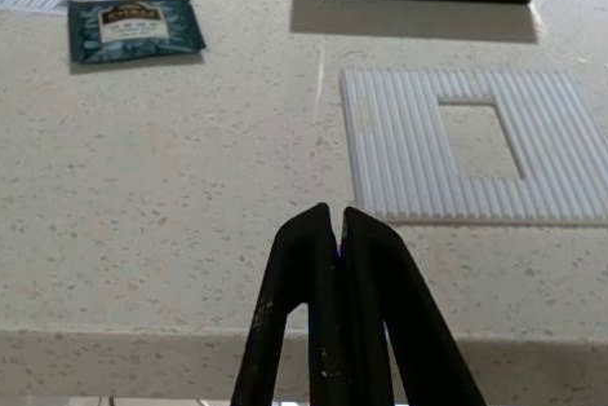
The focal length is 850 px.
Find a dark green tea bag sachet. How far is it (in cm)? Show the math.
Location: (123, 29)
Opposite edges: (70, 34), (196, 22)
Size in pixels = sqrt((196 - 70)^2 + (34 - 22)^2) = 127 px
Actual size ≈ 7.3 cm
Distance = focal length * actual size / size in pixels = 850 * 7.3 / 127 = 48.9 cm
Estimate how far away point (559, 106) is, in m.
0.44
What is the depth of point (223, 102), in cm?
43.9
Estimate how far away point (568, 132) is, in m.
0.42
